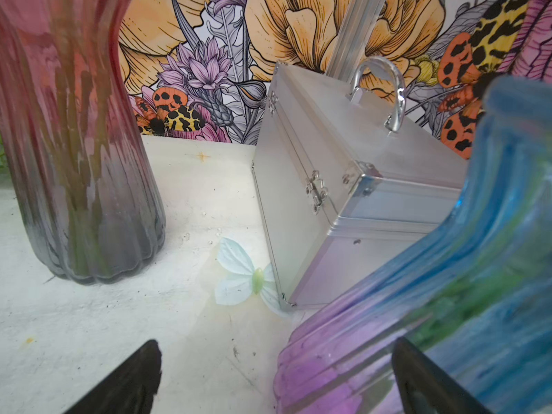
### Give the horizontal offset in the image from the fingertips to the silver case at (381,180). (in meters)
Roughly 0.067 m to the right for the silver case at (381,180).

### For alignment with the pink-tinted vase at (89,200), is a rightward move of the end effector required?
no

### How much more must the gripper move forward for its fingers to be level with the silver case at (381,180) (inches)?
Something like 3.2 in.

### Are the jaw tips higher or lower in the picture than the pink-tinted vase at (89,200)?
In the picture, the jaw tips appear lower than the pink-tinted vase at (89,200).

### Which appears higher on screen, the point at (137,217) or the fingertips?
The point at (137,217) is higher in the image.

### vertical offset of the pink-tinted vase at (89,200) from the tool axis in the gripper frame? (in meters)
The gripper's vertical error to the pink-tinted vase at (89,200), expressed in its own frame, is 0.026 m up.

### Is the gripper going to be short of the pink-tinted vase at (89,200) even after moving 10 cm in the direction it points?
no

